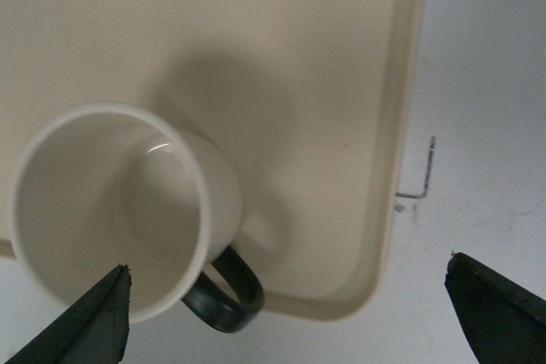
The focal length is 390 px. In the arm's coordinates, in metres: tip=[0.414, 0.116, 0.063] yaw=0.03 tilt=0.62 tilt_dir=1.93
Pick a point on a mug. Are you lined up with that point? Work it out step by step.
Mug: pixel (116, 186)
Going straight down, the gripper lands at: (303, 231)
Offset right in the picture ≈ -0.118 m
Offset up in the picture ≈ 0.026 m
Picture right, in the arm's axes = (cos(yaw), sin(yaw)) = (cos(0.03), sin(0.03)) = (1.000, 0.030)
Picture up, in the arm's axes = (-sin(yaw), cos(yaw)) = (-0.030, 1.000)
Move = offset right × picture right + offset up × picture up = -0.118 × (1.000, 0.030) + 0.026 × (-0.030, 1.000) = (-0.119, 0.022) m
Target = tip + move = (0.414, 0.116) + (-0.119, 0.022) = (0.295, 0.138) m
Distance to move = √((-0.119)² + 0.022²) = 0.121 m
Lined up (within 0.02 m)? 0.121 ≥ 0.02, so no
